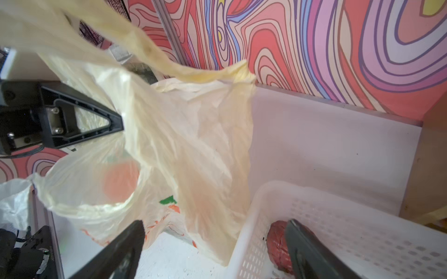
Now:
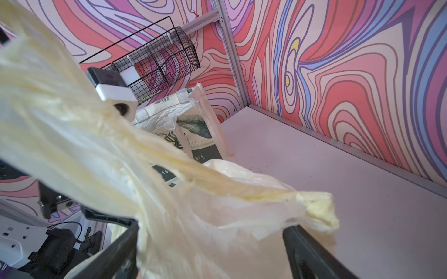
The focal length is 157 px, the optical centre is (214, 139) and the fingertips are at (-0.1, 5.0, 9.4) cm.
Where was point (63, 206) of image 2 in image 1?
[20, 142]
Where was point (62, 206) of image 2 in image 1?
[19, 141]
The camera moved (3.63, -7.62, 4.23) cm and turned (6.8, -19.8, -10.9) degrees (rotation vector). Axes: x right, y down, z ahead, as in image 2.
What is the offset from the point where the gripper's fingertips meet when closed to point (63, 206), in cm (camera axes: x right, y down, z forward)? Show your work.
Match in image 1: (20, 142)
Lens distortion: small
Corrected for the turn = (20, 142) rotated by (-6.8, 19.8, 10.9) degrees = (119, 135)
Disparity in y = 135 − 206 = -71 px
Pixels from centre = 135 − 139 = -4 px
Depth = (focal length × move down − pixels from centre × move ahead) / disparity = (157 × (-7.62) − (-4) × 4.23) / (-71) = (-1196.34 − (-16.92)) / (-71) = -1179.42 / (-71) = 16.6 cm
Right of the camera ≈ -16.0 cm
Down from the camera ≈ 6.7 cm
From the fingertips = (right, down, depth) − fingertips = (-16.0, 6.7, 16.6) − (-0.1, 5.0, 9.4) = (-15.9, 1.7, 7.2) cm
Between the fingers? no
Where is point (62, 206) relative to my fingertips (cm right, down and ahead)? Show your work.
Match in image 1: (19, 141)
Lens distortion: small
Corrected for the turn = (19, 141) rotated by (-6.8, 19.8, 10.9) degrees = (119, 134)
Disparity in y = 134 − 206 = -72 px
Pixels from centre = 134 − 139 = -5 px
Depth = (focal length × move down − pixels from centre × move ahead) / disparity = (157 × (-7.62) − (-5) × 4.23) / (-72) = (-1196.34 − (-21.15)) / (-72) = -1175.19 / (-72) = 16.3 cm
Right of the camera ≈ -15.8 cm
Down from the camera ≈ 6.6 cm
From the fingertips = (right, down, depth) − fingertips = (-15.8, 6.6, 16.3) − (-0.1, 5.0, 9.4) = (-15.7, 1.6, 6.9) cm
Between the fingers? no
